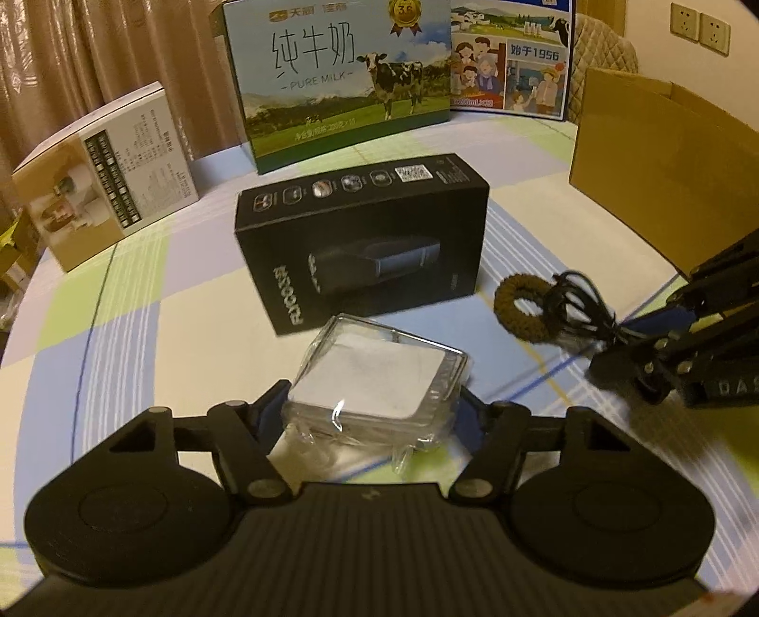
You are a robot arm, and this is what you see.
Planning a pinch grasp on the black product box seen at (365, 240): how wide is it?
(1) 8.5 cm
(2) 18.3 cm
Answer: (1)
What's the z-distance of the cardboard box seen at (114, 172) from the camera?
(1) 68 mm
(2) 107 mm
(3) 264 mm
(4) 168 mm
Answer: (3)
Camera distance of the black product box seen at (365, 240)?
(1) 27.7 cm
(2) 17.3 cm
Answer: (2)
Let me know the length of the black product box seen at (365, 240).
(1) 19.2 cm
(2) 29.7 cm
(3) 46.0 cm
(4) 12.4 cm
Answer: (4)
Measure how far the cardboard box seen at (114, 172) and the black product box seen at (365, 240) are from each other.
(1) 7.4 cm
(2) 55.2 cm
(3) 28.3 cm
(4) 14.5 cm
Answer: (3)
